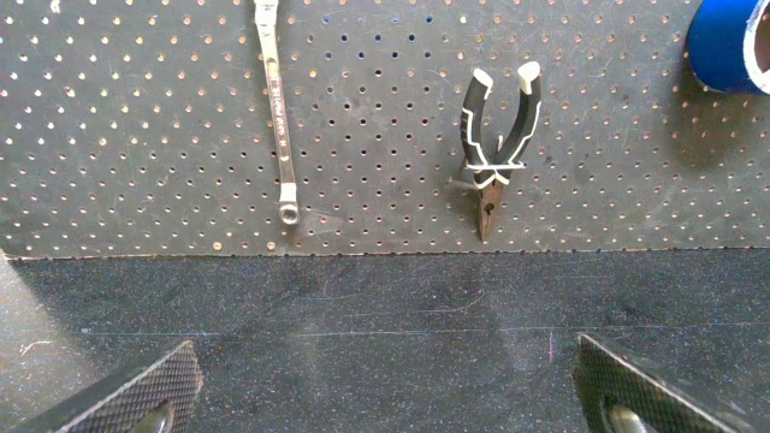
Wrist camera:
For a straight-on approach to the tape roll at (728, 40), shift the end effector 0.234 meters right and 0.064 meters up.
To grasp the pliers at (493, 168), the jaws have to slide right.
Measured along the approach axis, the fingertips are short of the tape roll at (728, 40) by 0.248 meters.
To be in line with the pegboard at (140, 164), the fingertips should slide 0.222 meters left.
The pliers at (493, 168) are at a depth of 0.308 meters.
The depth at the pegboard at (140, 164) is 0.337 meters.
